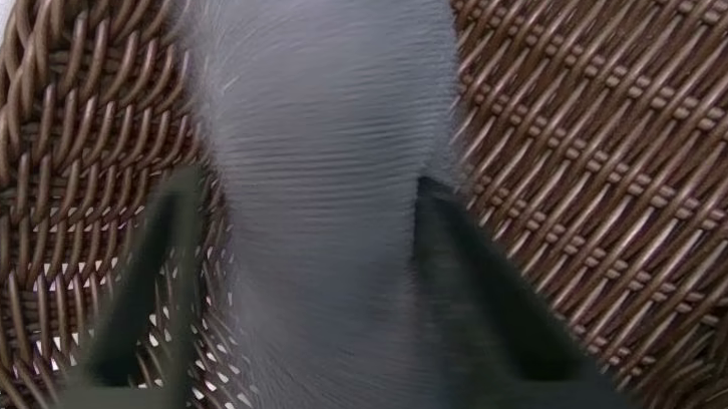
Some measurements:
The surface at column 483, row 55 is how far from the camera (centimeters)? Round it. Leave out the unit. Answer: 19
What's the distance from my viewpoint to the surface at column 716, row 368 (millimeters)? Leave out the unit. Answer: 170
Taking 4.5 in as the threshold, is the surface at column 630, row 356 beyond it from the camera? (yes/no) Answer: yes
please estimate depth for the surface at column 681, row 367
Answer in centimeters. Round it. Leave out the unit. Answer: 18
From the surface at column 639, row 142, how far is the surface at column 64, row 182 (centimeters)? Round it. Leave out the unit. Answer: 15
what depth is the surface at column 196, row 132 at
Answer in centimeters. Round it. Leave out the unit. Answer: 19
